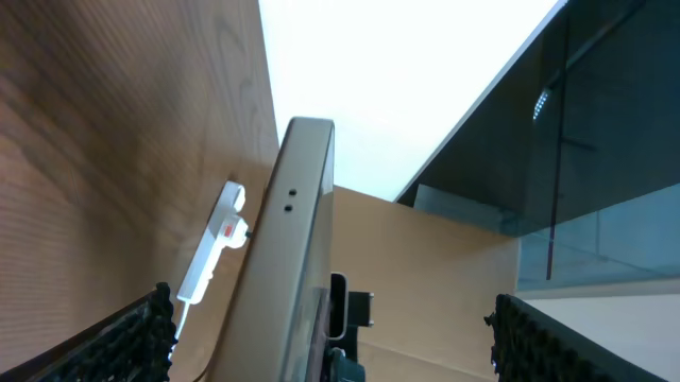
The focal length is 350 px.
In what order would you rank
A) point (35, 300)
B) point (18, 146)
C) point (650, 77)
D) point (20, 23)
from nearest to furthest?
point (20, 23), point (18, 146), point (35, 300), point (650, 77)

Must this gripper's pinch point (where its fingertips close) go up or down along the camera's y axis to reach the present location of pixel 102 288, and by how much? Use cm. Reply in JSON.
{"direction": "down", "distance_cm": 6.3}

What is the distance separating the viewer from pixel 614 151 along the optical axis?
1837 mm

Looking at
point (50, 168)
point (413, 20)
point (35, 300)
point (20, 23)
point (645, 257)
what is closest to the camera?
point (20, 23)

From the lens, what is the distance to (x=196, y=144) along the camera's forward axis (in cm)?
45.3

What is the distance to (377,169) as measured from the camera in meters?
0.918

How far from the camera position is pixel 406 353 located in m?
0.935

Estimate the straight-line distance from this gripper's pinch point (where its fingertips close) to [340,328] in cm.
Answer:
13.7

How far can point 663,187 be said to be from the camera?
187.8 centimetres

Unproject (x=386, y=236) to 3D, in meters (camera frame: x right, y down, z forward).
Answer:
(0.131, 0.136, 1.054)

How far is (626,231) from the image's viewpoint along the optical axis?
209.5 cm

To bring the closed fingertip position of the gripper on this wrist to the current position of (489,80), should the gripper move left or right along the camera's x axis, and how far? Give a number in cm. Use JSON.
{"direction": "right", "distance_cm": 22.9}

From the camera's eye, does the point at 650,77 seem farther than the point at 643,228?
No

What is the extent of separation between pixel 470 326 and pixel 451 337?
6.6 cm

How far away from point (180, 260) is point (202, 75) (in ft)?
0.925

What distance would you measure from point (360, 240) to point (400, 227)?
0.131 meters

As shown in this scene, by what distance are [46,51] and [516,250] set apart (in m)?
1.153

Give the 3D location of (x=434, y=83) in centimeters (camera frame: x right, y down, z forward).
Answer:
(15.1, -18.0, 57.1)

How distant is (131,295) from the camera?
406 mm

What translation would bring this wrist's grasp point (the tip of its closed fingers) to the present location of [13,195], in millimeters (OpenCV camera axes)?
(-207, -31, 121)

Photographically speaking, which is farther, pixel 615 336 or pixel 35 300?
pixel 615 336

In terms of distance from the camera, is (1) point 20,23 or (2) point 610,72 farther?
(2) point 610,72

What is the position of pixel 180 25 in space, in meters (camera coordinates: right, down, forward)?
(-0.158, -0.161, 0.332)

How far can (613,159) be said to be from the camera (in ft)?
6.167

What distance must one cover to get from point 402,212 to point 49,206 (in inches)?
36.77

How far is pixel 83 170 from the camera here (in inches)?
10.56

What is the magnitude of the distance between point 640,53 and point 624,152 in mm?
532
